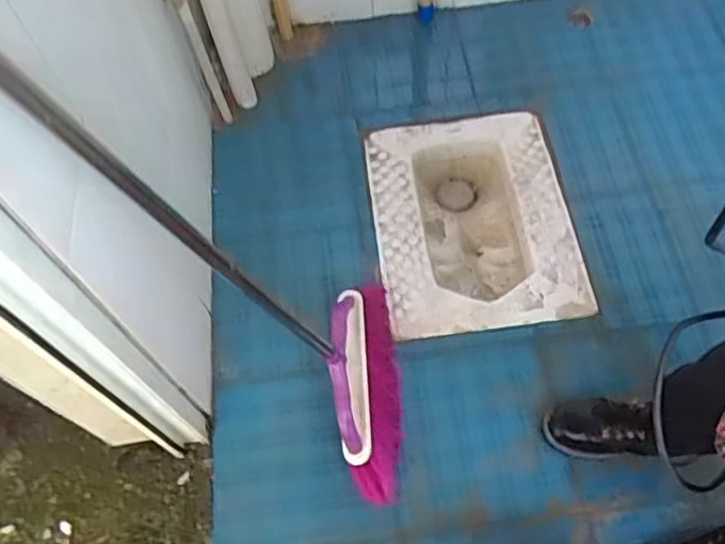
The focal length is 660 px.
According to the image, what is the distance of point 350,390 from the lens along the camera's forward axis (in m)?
1.038

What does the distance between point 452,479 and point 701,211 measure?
2.234ft

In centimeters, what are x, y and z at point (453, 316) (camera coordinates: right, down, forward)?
(16.5, 8.0, 119.7)

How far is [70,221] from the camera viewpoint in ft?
3.389

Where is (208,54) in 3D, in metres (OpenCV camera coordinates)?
(-0.309, -0.436, 1.345)

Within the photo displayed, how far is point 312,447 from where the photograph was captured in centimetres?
110.1

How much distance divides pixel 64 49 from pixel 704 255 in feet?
4.123

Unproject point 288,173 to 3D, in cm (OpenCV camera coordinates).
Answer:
(-15.1, -20.2, 136.6)

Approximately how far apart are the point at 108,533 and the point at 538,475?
0.703 meters

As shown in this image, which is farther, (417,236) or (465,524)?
(417,236)

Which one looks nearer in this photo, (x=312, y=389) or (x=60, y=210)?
(x=60, y=210)

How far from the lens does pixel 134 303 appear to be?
1159mm

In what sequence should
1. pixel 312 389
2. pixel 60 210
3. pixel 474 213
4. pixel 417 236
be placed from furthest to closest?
pixel 474 213, pixel 417 236, pixel 312 389, pixel 60 210

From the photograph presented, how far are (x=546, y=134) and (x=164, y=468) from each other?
3.230 feet

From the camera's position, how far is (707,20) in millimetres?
1511

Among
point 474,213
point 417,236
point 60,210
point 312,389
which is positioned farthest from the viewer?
point 474,213

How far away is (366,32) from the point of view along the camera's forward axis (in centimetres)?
155.5

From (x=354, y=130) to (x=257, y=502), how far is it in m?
0.777

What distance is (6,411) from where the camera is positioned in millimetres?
1192

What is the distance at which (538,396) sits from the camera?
1118 millimetres

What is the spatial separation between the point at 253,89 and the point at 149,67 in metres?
0.220

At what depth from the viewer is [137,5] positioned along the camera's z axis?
119.0 cm
